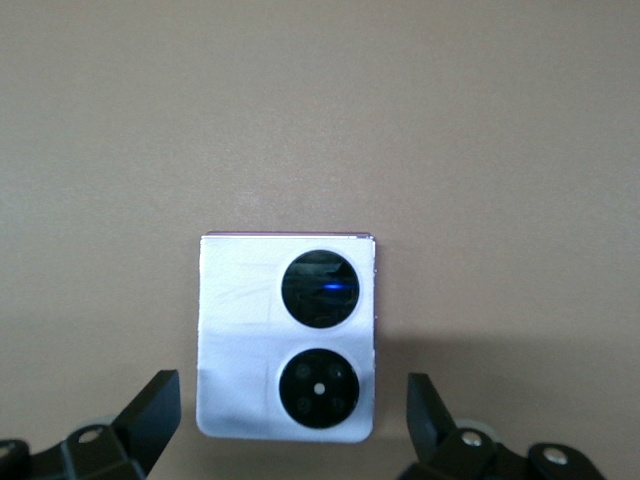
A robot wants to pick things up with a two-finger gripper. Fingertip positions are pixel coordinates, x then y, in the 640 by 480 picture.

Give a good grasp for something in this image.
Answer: [[191, 326], [396, 330]]

